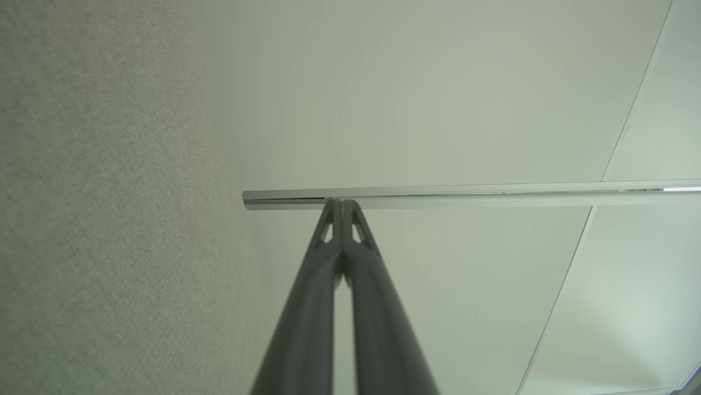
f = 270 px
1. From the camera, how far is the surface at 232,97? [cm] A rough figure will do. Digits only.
64
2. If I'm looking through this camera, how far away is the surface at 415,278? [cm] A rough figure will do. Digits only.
89
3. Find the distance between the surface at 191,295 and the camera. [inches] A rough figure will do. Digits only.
10
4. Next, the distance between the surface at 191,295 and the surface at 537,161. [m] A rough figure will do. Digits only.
0.80
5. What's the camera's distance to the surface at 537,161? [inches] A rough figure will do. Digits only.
28
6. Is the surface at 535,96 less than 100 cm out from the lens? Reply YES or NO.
YES
